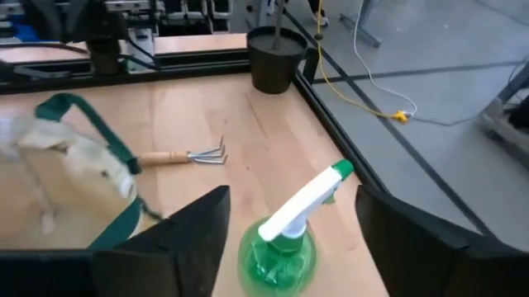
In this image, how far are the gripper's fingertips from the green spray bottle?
144 mm

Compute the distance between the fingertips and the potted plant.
447 mm

